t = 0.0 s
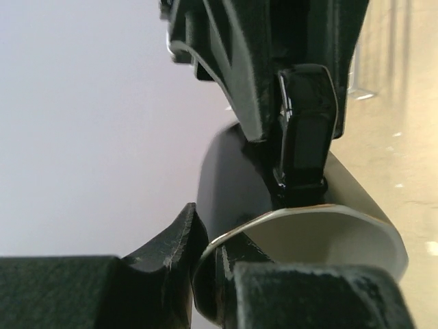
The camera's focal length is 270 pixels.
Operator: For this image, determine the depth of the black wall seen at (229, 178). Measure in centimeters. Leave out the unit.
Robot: 12.3
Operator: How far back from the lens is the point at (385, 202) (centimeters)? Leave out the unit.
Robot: 37.0
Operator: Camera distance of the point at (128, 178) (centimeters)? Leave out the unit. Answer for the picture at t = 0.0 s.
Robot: 67.7
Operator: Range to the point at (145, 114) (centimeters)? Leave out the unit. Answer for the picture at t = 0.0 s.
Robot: 69.9
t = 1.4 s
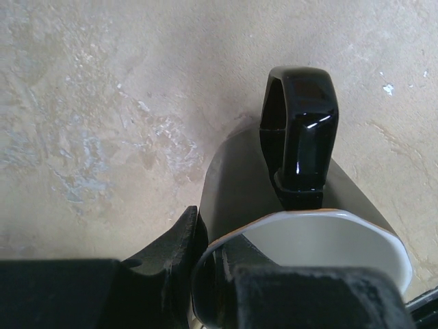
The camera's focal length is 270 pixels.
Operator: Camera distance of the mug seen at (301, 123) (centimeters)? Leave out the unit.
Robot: 7.5
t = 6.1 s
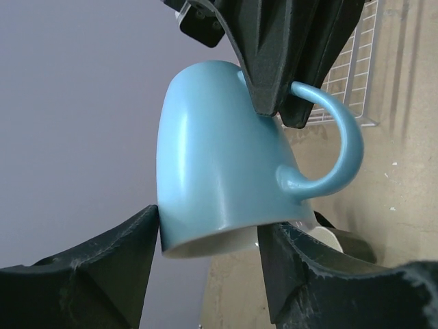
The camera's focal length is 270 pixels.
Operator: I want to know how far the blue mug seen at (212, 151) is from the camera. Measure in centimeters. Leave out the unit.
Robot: 11.9
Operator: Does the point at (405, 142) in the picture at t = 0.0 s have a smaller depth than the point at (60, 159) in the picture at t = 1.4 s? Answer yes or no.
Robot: No.
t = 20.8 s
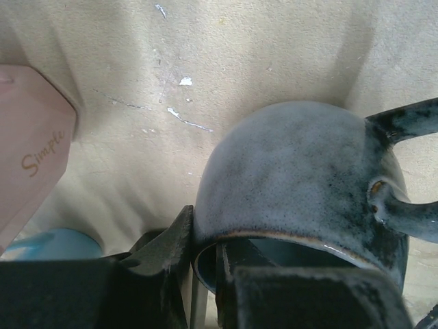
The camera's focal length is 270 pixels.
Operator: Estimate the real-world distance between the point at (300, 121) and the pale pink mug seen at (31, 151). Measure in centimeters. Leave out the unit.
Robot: 12.3
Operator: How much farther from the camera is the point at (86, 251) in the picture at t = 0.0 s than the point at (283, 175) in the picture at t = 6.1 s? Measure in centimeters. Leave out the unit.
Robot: 51.7
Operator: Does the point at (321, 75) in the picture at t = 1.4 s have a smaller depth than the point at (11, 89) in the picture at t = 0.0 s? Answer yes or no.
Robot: Yes.
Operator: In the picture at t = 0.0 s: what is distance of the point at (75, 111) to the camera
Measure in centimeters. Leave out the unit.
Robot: 63.2
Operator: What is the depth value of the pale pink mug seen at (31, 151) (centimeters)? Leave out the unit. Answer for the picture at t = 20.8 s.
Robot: 12.4
